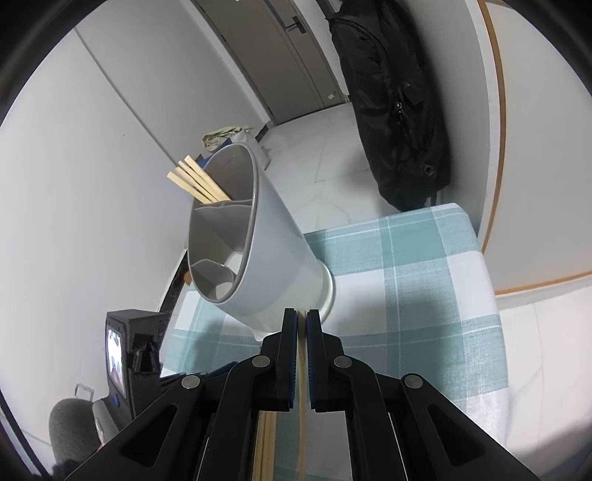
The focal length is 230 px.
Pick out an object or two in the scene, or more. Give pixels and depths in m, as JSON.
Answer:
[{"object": "black bag", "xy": [396, 110], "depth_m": 0.270}, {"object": "holder", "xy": [266, 252], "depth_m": 0.160}]

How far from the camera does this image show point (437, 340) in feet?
0.559

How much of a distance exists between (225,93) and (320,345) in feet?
7.662

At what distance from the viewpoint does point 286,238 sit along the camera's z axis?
0.577ft

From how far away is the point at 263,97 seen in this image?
6.586 ft

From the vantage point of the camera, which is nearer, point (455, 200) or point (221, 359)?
point (221, 359)

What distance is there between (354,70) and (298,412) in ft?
1.439

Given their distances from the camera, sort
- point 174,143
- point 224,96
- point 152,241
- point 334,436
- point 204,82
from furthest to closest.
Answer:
point 224,96
point 204,82
point 174,143
point 152,241
point 334,436

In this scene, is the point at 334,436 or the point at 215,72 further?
the point at 215,72

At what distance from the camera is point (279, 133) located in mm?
2031

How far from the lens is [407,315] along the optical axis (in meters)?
0.199

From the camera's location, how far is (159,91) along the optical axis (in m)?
1.003

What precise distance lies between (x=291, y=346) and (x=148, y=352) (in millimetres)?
108

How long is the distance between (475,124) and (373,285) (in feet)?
0.772

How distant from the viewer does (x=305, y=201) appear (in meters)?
1.124

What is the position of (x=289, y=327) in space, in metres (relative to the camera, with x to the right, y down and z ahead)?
(-0.006, 0.032, 0.100)

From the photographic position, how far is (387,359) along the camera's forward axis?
0.183 m

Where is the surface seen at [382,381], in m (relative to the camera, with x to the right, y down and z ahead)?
(0.027, 0.043, 0.067)
